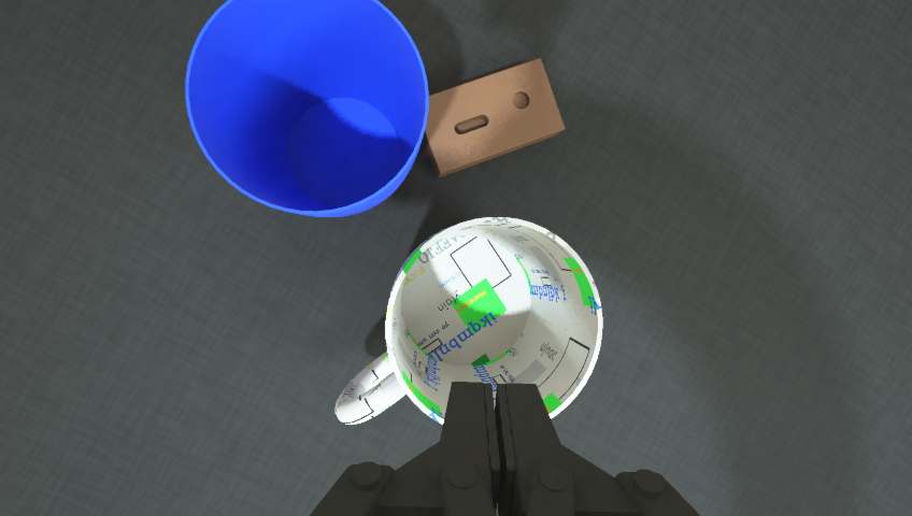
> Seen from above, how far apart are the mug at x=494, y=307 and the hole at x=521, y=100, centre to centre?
106 mm
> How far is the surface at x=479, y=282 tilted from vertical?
90°
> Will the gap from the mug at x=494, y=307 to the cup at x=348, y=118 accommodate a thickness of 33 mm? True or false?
false
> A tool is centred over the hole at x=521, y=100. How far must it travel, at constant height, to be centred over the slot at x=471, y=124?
28 mm
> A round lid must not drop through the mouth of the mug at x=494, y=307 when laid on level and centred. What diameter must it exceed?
79 mm
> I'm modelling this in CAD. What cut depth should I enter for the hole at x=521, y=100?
4 mm
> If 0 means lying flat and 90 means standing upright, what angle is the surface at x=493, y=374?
84°
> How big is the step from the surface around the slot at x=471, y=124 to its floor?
9 mm
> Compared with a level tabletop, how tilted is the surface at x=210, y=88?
89°
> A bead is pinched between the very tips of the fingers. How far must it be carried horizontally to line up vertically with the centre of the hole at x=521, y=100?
117 mm
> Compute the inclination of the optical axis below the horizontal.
83°
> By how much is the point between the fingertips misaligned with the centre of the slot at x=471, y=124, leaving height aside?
97 mm
